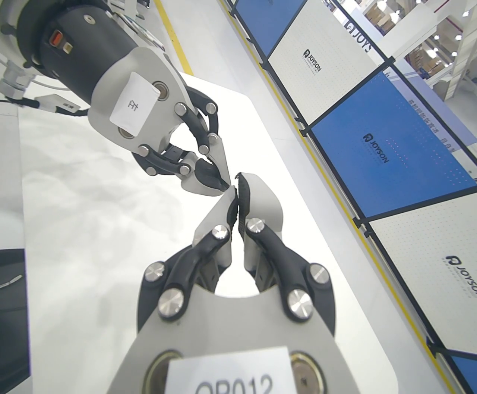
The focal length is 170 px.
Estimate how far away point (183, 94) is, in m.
0.119
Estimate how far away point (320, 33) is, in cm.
195.5
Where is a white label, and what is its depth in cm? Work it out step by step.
Pixel: (135, 104)
Opposite edges: (122, 128), (147, 81)
Size in pixels = sqrt((147 - 122)^2 + (128 - 81)^2) = 53 px
True size ≈ 3.8 cm
Distance from the camera = focal length * true size / size in pixels = 170 * 3.8 / 53 = 12.2 cm
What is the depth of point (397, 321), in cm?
162.3
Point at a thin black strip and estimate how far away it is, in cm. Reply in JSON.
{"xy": [388, 62], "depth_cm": 162.5}
